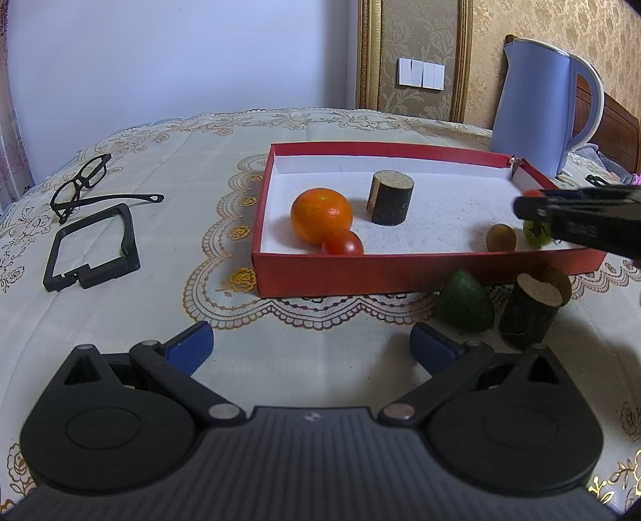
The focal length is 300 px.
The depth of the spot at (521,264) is 16.2 centimeters.
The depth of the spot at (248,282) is 18.2 centimeters.
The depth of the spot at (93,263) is 19.4 centimeters.
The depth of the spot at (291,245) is 21.0 centimeters.
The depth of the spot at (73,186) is 31.3 centimeters.
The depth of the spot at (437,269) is 16.0 centimeters.
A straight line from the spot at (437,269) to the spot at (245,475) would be 14.8 centimeters long.
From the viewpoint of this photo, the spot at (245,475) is 4.1 centimeters away.
